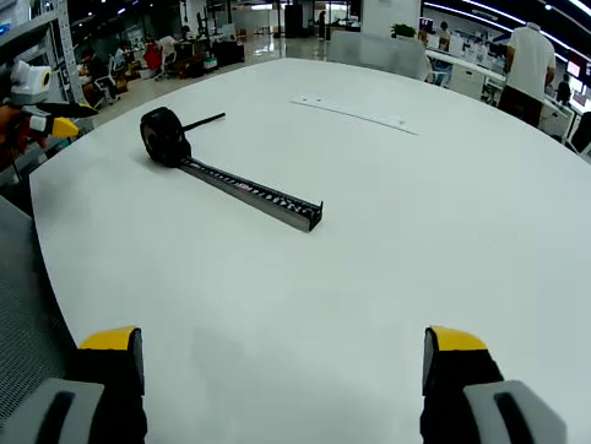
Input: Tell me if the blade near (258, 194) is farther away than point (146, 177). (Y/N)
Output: N
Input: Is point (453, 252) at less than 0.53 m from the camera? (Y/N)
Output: Y
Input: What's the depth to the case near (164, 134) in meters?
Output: 0.331 m
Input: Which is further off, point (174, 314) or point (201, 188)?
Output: point (201, 188)
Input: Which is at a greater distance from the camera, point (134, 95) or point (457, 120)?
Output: point (134, 95)
